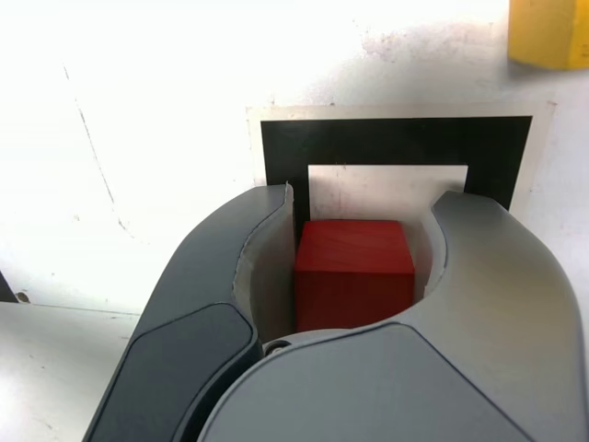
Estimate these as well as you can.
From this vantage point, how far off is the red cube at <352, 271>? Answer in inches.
About 4.6 inches.
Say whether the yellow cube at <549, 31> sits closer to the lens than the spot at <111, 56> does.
Yes.
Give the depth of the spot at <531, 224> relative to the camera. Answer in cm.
About 14.2 centimeters.
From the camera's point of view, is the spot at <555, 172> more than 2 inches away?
Yes.
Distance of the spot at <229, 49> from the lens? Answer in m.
About 0.130 meters.
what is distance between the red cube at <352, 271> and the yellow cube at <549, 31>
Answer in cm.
About 8.3 centimeters.
